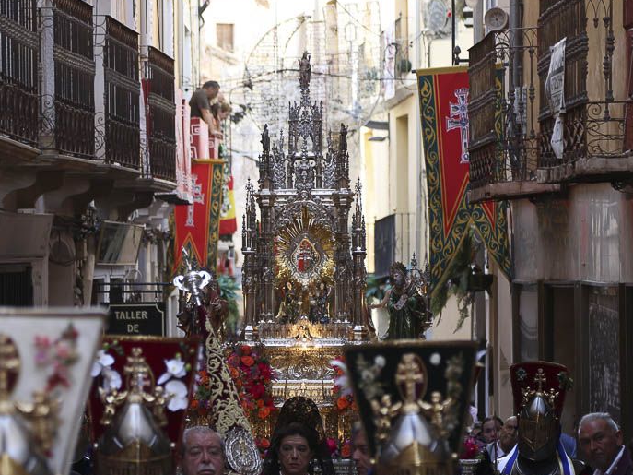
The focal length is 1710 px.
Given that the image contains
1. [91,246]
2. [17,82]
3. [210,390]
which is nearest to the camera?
[210,390]

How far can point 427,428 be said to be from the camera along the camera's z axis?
5.43 m

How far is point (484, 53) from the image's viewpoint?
1522 centimetres

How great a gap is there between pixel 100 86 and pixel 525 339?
5040mm

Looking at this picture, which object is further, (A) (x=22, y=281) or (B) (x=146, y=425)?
(A) (x=22, y=281)

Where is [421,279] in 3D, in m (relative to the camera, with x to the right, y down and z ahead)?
(1.02, 0.40, 16.60)

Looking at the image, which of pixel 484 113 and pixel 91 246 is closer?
pixel 484 113

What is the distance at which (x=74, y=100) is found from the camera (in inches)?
597

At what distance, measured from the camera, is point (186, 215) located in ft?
96.7

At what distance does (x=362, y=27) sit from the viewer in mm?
36489

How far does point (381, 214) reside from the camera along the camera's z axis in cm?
3855

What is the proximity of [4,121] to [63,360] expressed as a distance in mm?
8655

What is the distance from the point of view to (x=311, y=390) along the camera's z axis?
15387 mm

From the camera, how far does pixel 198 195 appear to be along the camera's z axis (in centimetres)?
2969

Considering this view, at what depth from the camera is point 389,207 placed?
36741 mm

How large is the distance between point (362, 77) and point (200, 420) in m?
23.4

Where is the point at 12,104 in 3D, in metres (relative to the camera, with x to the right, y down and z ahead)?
(-2.31, -1.01, 12.94)

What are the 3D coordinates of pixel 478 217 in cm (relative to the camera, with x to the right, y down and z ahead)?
(175, -22, 1847)

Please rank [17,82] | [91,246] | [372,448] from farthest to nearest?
[91,246], [17,82], [372,448]

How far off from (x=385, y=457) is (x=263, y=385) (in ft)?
28.2

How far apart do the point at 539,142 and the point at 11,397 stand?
10.1 meters

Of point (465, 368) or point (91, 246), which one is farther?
point (91, 246)

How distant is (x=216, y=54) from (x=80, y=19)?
37092mm
